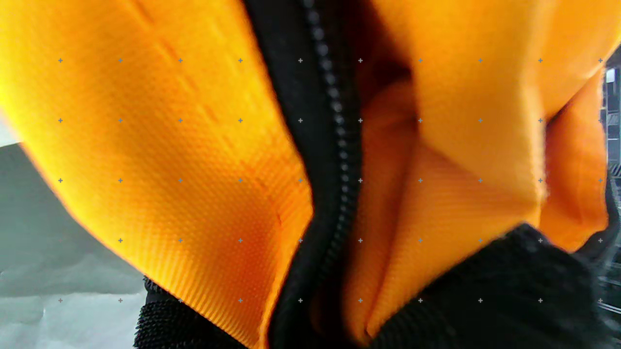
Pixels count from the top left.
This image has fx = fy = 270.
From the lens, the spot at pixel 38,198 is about 43.6 cm away.
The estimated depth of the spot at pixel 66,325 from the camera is 43.1 cm.
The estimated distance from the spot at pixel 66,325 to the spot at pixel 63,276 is 8.2 cm.
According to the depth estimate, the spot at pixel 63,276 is 43.5 cm from the camera.
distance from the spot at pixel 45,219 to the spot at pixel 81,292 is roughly 13.6 cm
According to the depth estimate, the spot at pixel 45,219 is 43.5 cm from the camera.
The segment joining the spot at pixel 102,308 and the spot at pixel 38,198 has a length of 21.7 cm.
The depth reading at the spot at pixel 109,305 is 47.0 cm.
